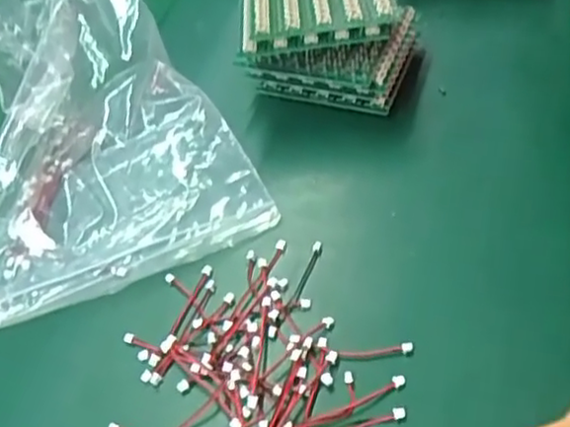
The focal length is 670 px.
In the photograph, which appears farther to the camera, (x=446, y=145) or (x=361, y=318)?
(x=446, y=145)

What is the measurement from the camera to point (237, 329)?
333 millimetres

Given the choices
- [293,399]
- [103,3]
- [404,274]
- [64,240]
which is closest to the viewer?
[293,399]

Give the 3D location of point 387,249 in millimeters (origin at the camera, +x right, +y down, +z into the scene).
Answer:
(54, 19, 352)

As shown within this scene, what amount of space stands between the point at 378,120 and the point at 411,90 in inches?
1.46

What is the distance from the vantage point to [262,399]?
1.010ft

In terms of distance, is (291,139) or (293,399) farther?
(291,139)

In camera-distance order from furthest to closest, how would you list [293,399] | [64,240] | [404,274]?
[64,240] > [404,274] > [293,399]

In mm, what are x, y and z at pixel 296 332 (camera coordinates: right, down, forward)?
(6, 58, 329)

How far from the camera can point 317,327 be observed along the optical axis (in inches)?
12.88

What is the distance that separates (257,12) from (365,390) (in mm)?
231

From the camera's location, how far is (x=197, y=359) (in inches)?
12.81

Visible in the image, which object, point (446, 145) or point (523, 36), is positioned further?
point (523, 36)

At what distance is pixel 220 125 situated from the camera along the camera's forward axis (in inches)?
16.38

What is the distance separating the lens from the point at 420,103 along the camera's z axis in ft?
1.379

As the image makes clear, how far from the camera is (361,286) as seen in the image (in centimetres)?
33.9

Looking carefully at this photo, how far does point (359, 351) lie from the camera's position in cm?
31.7

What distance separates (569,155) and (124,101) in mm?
270

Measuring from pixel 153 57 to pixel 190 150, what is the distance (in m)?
0.088

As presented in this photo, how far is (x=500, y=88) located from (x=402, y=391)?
8.61 inches

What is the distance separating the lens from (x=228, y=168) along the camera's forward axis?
1.303 ft

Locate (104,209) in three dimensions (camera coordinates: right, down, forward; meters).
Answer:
(-0.102, -0.003, 0.385)

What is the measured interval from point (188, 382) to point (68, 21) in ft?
0.768
